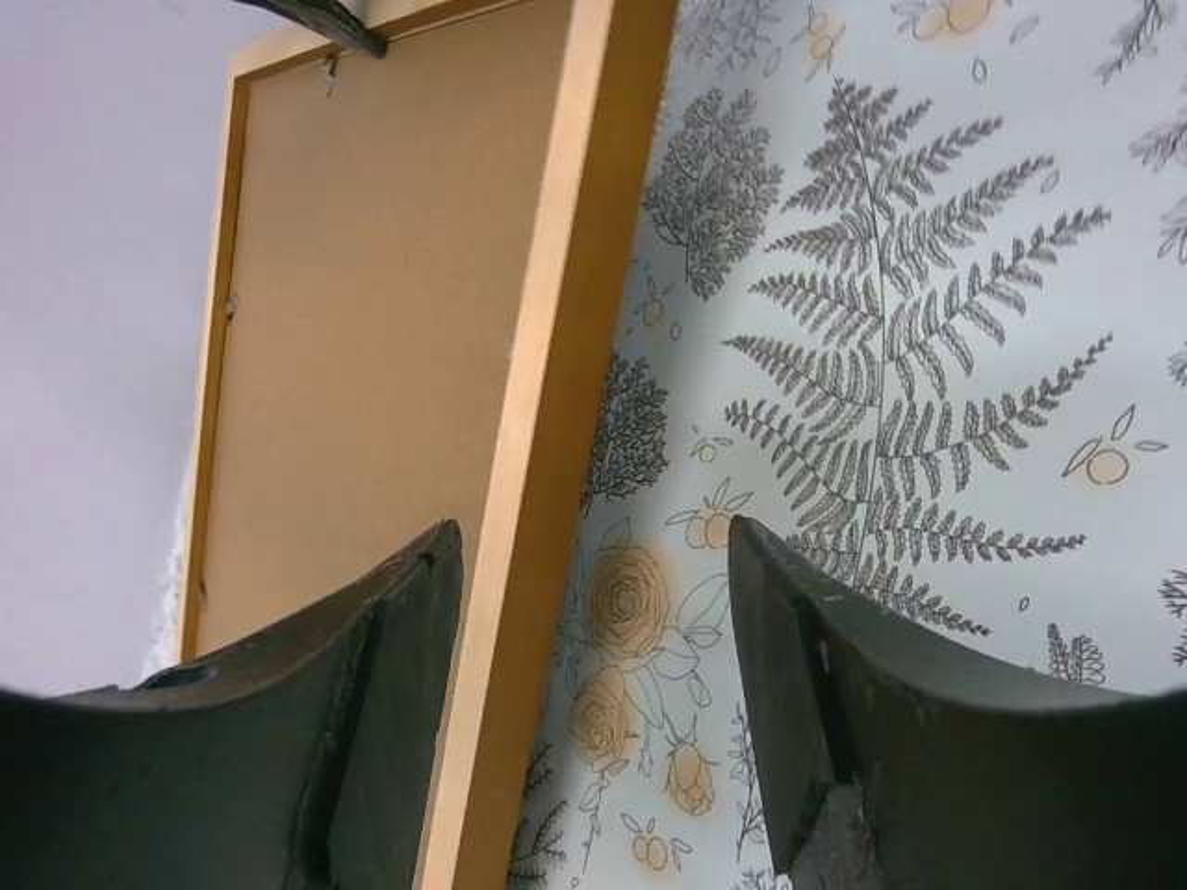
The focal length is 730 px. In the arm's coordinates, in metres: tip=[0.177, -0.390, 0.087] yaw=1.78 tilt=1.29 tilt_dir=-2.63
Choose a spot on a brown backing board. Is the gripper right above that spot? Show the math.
Brown backing board: pixel (390, 190)
Where the gripper would land: (791, 573)
Gap right in the picture ≈ -0.112 m
Gap up in the picture ≈ 0.146 m
Picture right, in the arm's axes = (cos(yaw), sin(yaw)) = (cos(1.78), sin(1.78)) = (-0.208, 0.978)
Picture up, in the arm's axes = (-sin(yaw), cos(yaw)) = (-0.978, -0.208)
Move = gap right × picture right + gap up × picture up = -0.112 × (-0.208, 0.978) + 0.146 × (-0.978, -0.208) = (-0.119, -0.140) m
Goal = tip + move = (0.177, -0.390) + (-0.119, -0.140) = (0.058, -0.530) m
Distance to move = √((-0.119)² + (-0.140)²) = 0.184 m
Lined up (within 0.02 m)? 0.184 ≥ 0.02, so no
